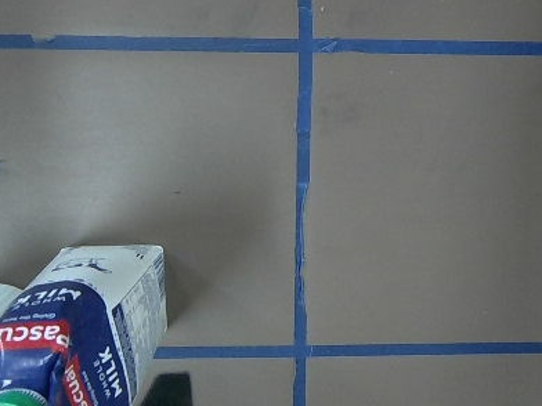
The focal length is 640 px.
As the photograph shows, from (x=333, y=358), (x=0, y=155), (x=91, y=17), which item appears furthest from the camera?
(x=333, y=358)

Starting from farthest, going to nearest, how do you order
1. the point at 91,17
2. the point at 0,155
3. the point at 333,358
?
the point at 333,358 > the point at 0,155 > the point at 91,17

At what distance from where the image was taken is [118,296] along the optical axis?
0.41 m

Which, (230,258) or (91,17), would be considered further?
(230,258)

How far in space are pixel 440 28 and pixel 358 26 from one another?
58mm

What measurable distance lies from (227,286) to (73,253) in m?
0.11

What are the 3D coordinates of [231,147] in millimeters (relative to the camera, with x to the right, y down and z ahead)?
(-28, -41, 470)

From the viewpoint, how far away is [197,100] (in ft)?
1.51

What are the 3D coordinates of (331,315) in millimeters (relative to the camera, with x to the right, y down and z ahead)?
(47, 87, 503)

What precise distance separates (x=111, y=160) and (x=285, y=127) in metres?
0.13

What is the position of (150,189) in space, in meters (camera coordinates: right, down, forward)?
(-0.088, -0.010, 0.481)

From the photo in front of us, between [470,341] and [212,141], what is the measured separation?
25.6cm

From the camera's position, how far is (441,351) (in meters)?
0.51

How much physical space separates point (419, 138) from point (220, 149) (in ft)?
0.48

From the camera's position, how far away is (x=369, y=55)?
1.468 ft

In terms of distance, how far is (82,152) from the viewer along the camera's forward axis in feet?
1.56

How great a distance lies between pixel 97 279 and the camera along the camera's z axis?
1.324 ft

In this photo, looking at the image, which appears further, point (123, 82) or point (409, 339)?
point (409, 339)

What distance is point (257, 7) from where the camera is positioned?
441mm

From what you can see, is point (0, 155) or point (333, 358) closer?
point (0, 155)

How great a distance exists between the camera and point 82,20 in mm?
449

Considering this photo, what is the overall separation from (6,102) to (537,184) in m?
0.39

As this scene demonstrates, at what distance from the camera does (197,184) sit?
47.9cm
